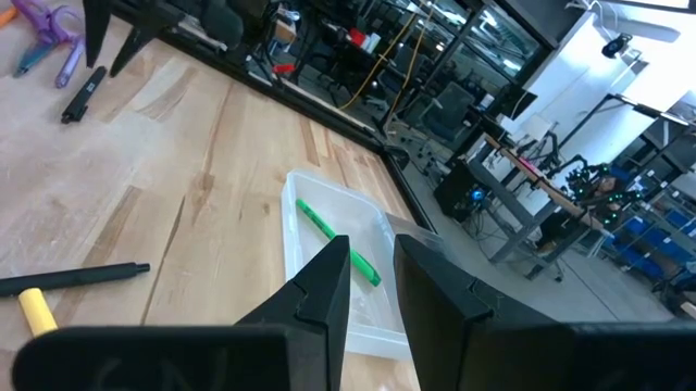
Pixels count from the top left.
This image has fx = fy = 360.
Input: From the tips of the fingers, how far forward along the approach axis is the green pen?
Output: 23.0 centimetres
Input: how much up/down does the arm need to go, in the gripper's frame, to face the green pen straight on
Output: down 14.7 centimetres
